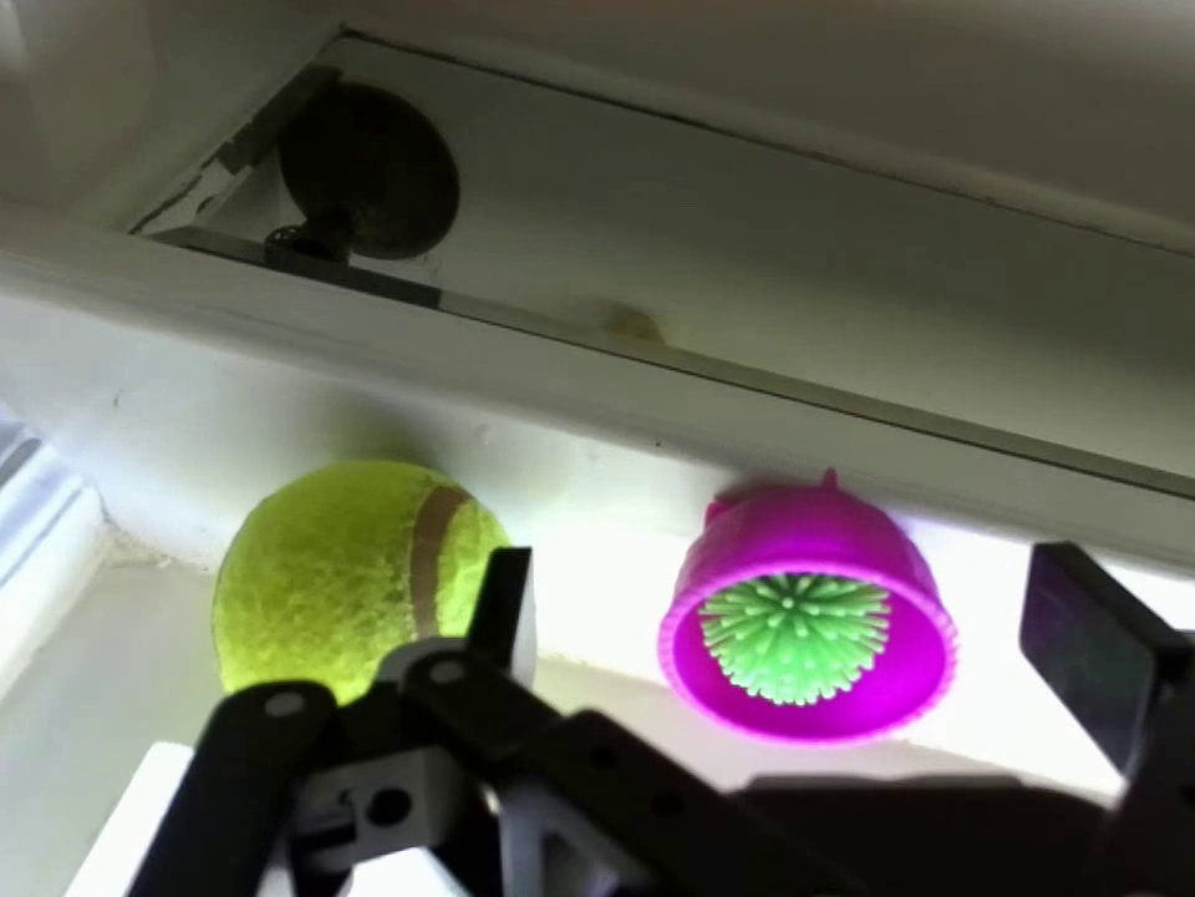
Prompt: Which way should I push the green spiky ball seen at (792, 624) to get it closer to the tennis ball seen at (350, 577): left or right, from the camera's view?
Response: Left.

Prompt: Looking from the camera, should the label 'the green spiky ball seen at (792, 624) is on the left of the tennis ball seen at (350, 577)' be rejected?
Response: Yes.

